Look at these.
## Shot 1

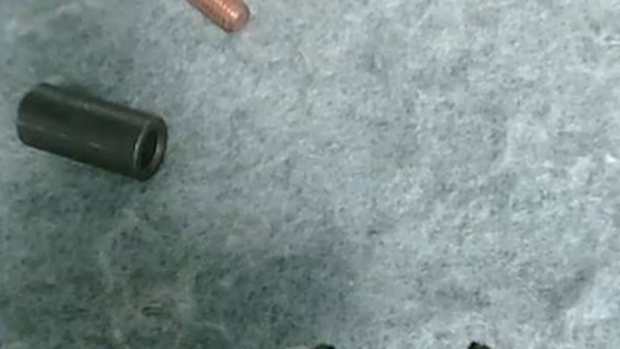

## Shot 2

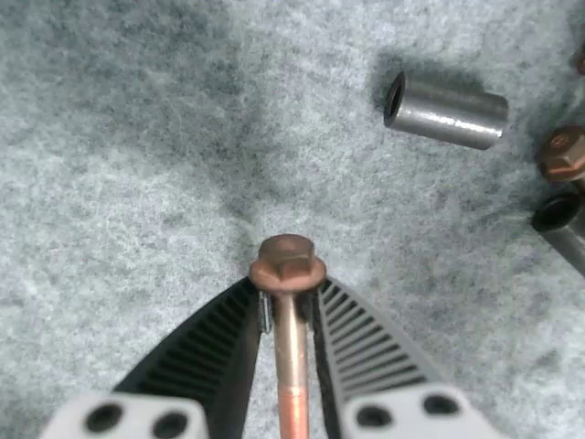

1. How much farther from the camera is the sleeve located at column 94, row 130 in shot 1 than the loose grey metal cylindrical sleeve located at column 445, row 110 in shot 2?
5.5 centimetres
